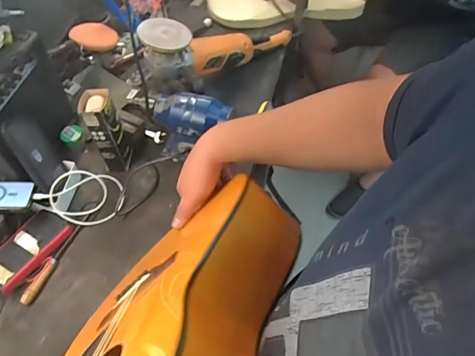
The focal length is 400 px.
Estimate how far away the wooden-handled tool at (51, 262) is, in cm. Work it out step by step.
Edges: (85, 221), (21, 302)
Actual size across the line of sight ≈ 20.3 cm
Size in pixels = sqrt((85 - 21)^2 + (302 - 221)^2) = 103 px
Depth = focal length * actual size / size in pixels = 400 * 20.3 / 103 = 78.8 cm
